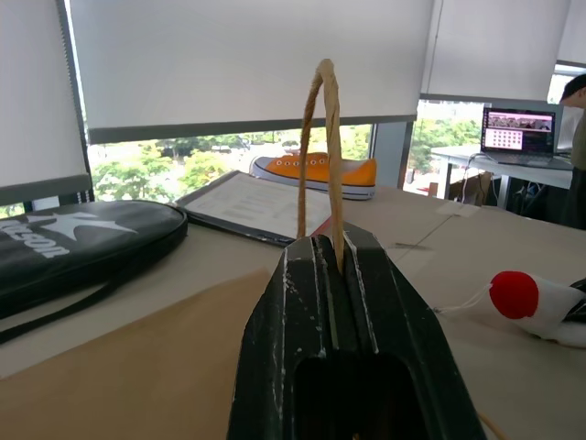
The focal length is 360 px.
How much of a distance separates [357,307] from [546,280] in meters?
0.343

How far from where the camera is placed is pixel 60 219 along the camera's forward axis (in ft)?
1.643

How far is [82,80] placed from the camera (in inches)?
24.80

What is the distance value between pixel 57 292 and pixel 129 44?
498mm

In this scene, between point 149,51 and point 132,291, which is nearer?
point 132,291

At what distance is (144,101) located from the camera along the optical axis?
28.60 inches

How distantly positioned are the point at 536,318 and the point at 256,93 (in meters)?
0.793

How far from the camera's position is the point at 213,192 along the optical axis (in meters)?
0.643

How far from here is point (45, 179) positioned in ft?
2.036

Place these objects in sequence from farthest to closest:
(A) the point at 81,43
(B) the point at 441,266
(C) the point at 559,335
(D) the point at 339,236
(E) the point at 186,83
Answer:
(E) the point at 186,83, (A) the point at 81,43, (B) the point at 441,266, (C) the point at 559,335, (D) the point at 339,236

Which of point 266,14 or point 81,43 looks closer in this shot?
point 81,43

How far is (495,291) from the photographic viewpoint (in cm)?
33.4

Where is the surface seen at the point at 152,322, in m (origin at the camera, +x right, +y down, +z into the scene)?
(-0.126, 0.089, 0.328)

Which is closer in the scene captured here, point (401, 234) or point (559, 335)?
point (559, 335)

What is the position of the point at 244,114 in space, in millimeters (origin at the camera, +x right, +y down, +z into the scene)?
(-121, -276, 914)

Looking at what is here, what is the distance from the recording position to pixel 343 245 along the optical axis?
0.077 meters

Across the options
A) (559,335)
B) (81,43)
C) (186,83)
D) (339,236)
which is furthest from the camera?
(186,83)

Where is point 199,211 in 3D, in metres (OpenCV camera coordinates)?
(-0.150, -0.020, 0.589)

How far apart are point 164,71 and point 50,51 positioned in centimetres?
21.2

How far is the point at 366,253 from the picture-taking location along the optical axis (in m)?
0.073

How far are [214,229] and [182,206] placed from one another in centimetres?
7.1

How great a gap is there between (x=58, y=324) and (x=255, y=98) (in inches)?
28.61

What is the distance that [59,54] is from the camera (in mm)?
574
